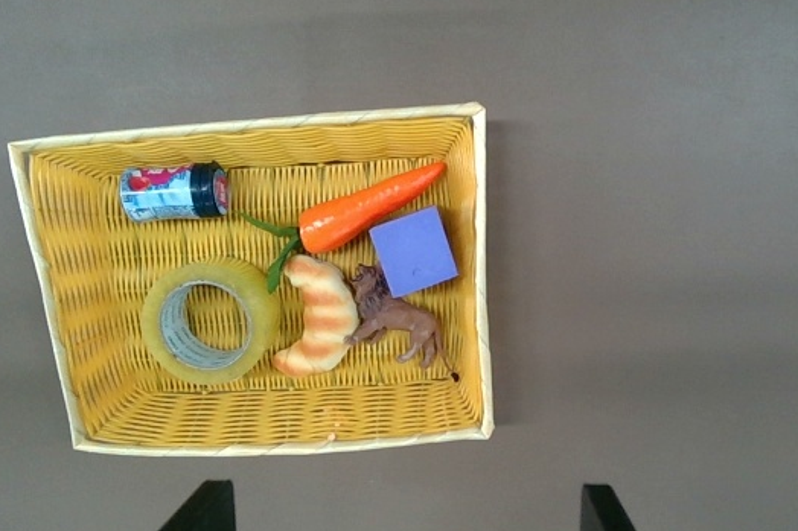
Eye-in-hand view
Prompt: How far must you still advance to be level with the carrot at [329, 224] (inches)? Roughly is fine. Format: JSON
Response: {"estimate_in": 14}

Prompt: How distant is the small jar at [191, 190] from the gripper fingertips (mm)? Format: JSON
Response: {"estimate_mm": 417}

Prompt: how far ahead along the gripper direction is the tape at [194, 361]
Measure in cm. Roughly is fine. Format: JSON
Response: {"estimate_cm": 37}

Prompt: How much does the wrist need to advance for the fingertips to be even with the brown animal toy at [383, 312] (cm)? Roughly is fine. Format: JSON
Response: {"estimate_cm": 37}

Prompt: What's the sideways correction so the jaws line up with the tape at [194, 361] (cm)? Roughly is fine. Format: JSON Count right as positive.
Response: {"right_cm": -22}

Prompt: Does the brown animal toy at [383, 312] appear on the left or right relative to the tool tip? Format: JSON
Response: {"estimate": "left"}

